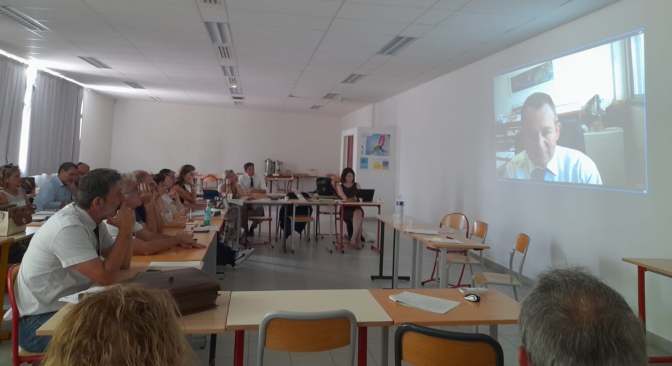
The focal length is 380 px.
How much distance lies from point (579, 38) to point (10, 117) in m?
8.09

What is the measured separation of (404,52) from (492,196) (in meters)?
2.34

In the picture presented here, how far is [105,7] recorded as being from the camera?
4078 mm

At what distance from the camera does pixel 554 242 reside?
165 inches

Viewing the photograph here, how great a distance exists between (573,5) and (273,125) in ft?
31.4

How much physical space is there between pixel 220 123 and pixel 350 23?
8385mm

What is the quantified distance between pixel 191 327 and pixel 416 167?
661cm

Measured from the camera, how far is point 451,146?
632 centimetres

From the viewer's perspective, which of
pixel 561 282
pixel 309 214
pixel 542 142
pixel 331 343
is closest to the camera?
pixel 561 282

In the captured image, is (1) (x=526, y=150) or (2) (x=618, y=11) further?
(1) (x=526, y=150)

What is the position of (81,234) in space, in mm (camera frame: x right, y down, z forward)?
(-1262, 258, 1898)

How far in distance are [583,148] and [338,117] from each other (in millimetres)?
9410

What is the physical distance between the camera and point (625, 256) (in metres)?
3.36

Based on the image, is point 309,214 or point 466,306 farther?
point 309,214

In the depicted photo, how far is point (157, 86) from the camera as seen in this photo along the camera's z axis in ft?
28.5

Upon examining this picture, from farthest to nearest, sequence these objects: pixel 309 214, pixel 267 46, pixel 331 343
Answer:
pixel 309 214
pixel 267 46
pixel 331 343

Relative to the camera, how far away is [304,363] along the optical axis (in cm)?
268

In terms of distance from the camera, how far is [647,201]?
3.20m

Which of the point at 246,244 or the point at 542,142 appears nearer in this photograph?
the point at 542,142

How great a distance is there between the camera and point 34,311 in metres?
1.82

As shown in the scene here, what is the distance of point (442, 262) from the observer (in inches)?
136

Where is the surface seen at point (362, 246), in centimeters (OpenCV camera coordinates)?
(46, 110, 660)

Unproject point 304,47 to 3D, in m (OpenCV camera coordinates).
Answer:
(-0.43, -1.85, 5.24)
